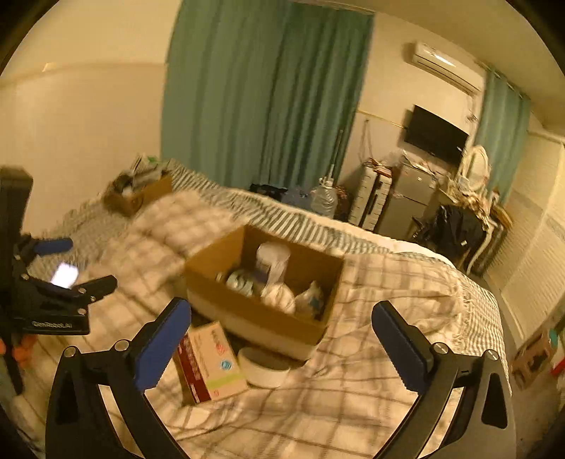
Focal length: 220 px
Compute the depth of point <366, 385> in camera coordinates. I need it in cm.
23.2 cm
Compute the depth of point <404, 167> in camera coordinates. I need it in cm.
170.0 cm
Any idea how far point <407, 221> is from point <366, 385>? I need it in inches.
80.2 in
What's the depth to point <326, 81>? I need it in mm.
1833 mm
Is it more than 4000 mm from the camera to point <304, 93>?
No
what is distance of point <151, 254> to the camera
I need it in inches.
15.2 in
